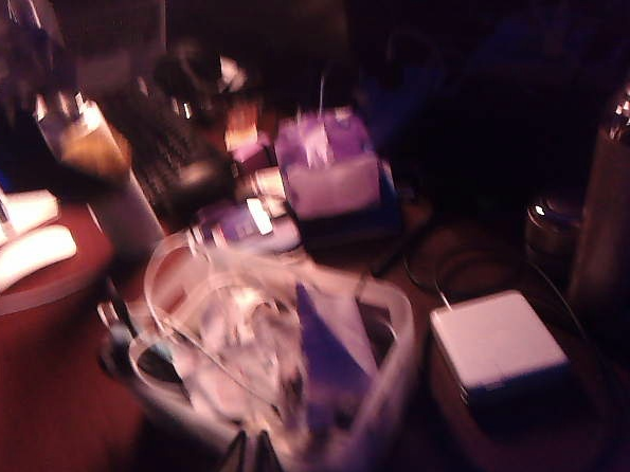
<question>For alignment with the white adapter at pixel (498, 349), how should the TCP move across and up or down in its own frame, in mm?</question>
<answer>159 mm to the right, 177 mm down</answer>
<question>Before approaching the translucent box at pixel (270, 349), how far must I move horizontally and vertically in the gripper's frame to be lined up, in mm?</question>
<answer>16 mm to the left, 170 mm down</answer>
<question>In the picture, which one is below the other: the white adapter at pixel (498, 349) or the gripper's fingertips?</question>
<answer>The gripper's fingertips</answer>
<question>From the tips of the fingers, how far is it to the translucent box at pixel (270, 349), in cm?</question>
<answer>About 26.9 cm</answer>
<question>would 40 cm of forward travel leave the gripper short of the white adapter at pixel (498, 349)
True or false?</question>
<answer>False</answer>
